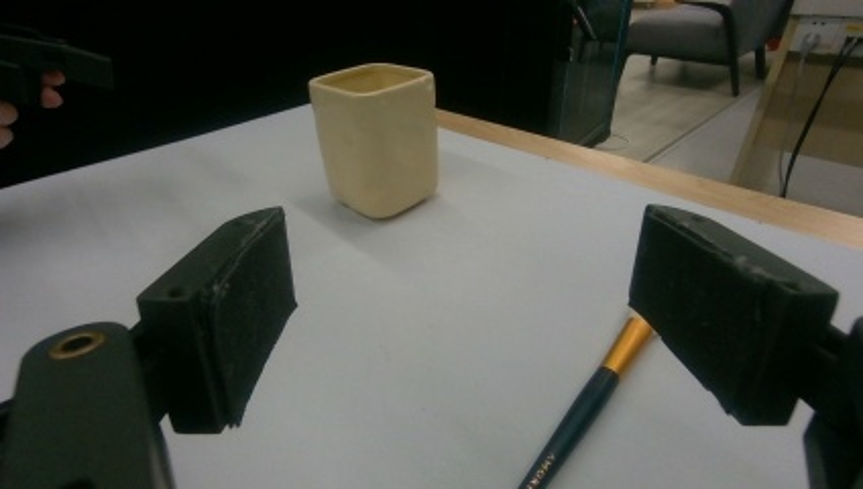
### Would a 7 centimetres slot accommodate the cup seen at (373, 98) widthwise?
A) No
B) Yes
A)

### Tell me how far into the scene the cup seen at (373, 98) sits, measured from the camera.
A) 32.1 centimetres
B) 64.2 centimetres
A)

